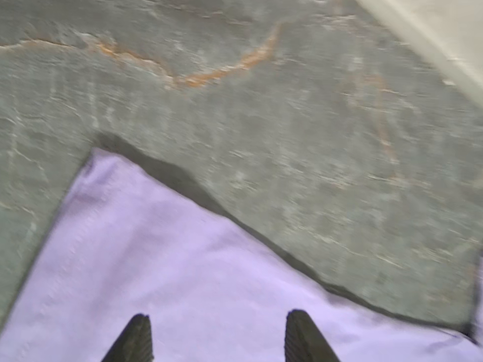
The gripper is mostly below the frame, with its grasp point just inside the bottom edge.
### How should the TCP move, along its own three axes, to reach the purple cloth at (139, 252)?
4.4 cm left / 4.7 cm down / 8.2 cm forward

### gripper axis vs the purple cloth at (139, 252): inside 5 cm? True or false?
false

